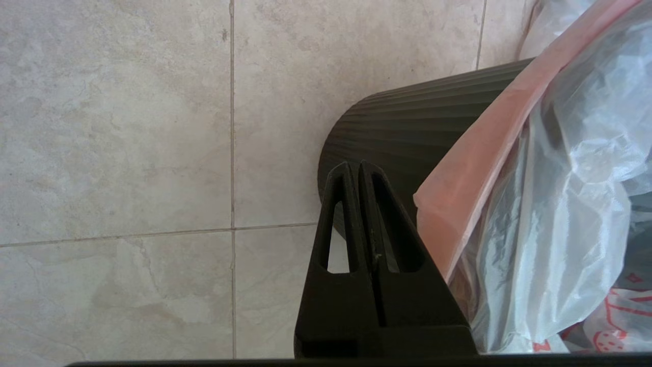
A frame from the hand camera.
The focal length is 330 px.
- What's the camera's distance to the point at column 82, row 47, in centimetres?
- Depth: 28.9 cm.
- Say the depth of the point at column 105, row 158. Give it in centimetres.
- Maybe 31.0 cm.
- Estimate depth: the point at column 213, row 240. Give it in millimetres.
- The point at column 213, row 240 sits about 357 mm away.
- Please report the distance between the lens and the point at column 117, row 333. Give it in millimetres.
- Estimated at 342 mm.
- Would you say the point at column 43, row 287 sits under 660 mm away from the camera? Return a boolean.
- true
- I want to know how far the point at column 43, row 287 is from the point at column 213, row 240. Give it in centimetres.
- That's roughly 15.6 cm.
